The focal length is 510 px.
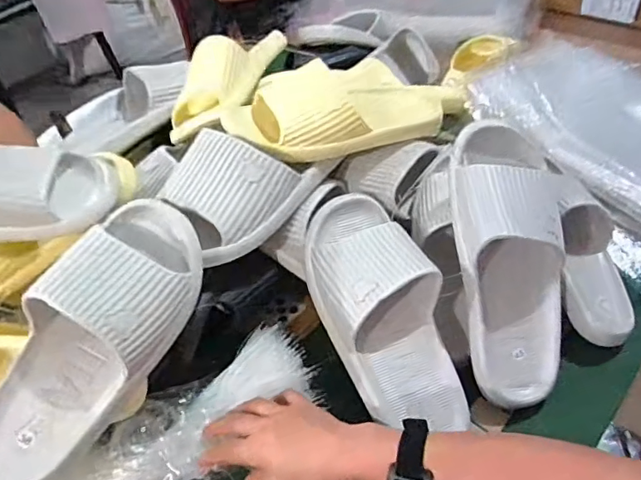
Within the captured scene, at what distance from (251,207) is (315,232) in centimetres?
7.2

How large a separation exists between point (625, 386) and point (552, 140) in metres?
0.342

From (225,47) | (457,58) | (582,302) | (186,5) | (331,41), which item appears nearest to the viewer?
(582,302)

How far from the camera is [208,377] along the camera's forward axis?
21.81 inches

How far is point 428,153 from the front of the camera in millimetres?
607

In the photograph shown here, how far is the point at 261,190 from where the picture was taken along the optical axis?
534 mm

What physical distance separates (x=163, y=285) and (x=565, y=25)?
102.3 centimetres

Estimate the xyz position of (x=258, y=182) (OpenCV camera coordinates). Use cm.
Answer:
(-5.6, -5.3, 53.3)

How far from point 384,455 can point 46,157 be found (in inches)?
16.30

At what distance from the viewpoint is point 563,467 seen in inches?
13.13

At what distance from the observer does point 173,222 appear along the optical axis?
1.646 feet

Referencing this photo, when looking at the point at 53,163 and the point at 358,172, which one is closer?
the point at 53,163

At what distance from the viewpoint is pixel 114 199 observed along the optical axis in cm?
53.4

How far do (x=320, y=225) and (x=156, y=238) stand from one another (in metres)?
0.164

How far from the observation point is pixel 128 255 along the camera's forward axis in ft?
1.539

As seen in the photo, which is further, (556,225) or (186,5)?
(186,5)

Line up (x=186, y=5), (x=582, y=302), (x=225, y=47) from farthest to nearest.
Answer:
(x=186, y=5), (x=225, y=47), (x=582, y=302)

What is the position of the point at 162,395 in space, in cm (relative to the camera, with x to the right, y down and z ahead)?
(-15.6, 15.9, 53.4)

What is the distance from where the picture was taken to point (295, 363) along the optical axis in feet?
1.799

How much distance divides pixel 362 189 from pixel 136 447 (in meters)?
0.356

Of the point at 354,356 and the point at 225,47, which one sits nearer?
the point at 354,356

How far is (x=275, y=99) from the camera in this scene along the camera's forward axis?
60.2 cm

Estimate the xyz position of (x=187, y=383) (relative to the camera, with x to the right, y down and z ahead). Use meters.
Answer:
(-0.134, 0.151, 0.545)
